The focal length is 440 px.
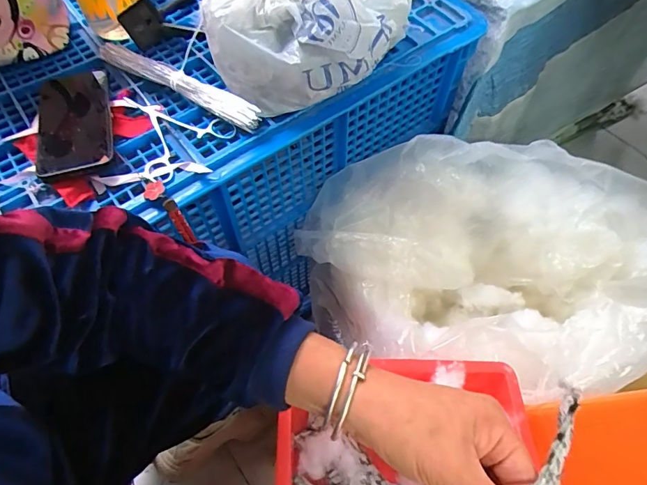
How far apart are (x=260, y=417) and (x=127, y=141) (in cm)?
53.9

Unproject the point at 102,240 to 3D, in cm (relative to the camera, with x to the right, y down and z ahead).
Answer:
(-16.1, -0.2, 30.9)

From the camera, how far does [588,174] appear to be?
56.6cm

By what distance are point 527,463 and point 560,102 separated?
86.6 cm

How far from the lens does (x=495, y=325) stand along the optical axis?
537mm

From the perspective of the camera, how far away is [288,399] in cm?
30.4

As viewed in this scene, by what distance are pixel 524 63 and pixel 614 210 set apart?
0.823 ft

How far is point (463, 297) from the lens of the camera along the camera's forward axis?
62.8 centimetres

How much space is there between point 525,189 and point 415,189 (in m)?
0.166

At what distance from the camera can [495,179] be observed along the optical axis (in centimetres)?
59.9

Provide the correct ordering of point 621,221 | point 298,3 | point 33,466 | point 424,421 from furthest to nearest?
1. point 621,221
2. point 298,3
3. point 33,466
4. point 424,421

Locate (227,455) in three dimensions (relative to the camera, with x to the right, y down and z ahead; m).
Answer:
(-0.169, 0.373, 0.749)

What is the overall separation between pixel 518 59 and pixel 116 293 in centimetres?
64.1

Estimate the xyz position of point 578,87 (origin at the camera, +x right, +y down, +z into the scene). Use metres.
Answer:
(0.516, -0.315, 0.932)

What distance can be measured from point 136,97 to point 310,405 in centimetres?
40.8

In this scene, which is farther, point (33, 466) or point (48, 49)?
point (48, 49)

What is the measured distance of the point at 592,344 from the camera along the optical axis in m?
0.508

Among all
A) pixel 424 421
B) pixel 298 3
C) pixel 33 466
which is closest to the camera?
pixel 424 421

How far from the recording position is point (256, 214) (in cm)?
55.8

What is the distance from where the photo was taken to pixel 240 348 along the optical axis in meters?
0.294

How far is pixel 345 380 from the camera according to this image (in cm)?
28.1

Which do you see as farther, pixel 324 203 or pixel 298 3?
pixel 324 203

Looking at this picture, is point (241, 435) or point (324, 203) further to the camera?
point (241, 435)
